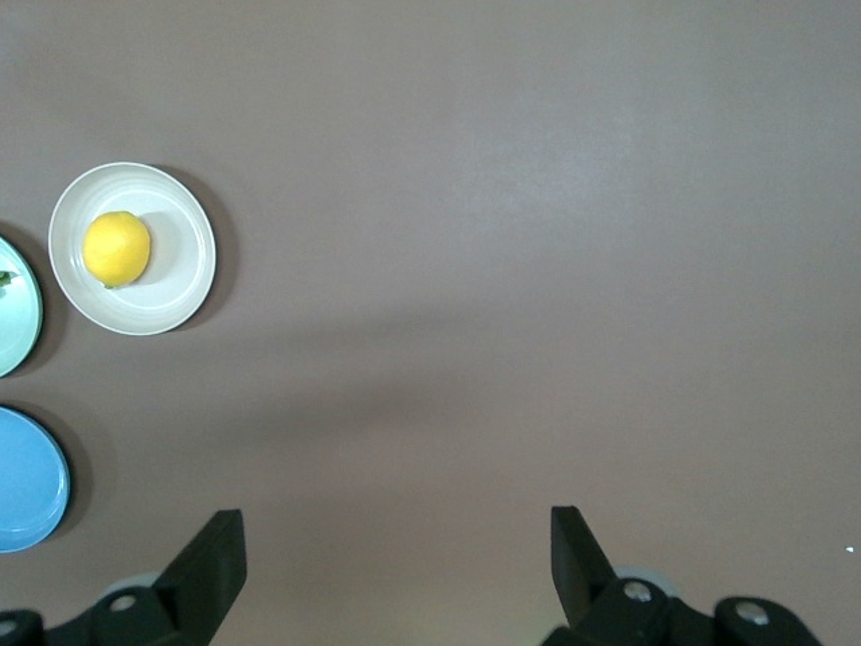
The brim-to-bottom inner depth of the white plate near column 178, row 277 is 1.8 cm.
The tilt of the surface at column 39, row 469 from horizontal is 3 degrees.
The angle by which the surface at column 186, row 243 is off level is 4 degrees.
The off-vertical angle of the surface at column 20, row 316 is 80 degrees.
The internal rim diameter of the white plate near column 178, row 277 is 18.4 cm.
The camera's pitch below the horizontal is 81 degrees.
